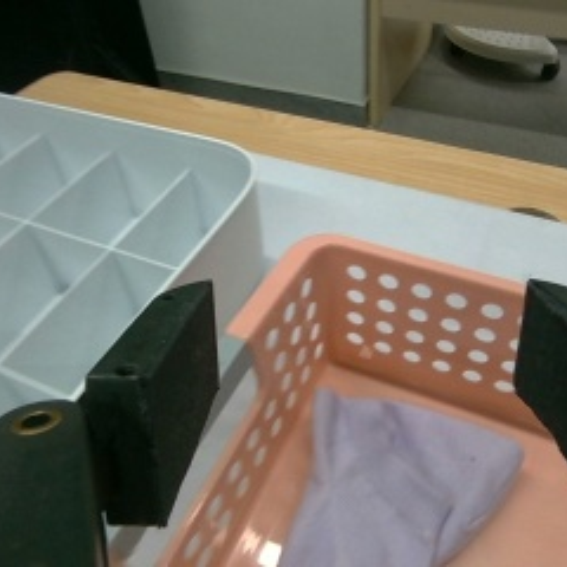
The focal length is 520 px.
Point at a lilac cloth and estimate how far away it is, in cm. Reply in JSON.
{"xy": [414, 471], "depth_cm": 21.5}
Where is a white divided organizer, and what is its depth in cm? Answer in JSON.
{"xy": [8, 242], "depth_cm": 28.0}
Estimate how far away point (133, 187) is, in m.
0.347
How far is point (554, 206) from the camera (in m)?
0.385
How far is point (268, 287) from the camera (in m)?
0.208
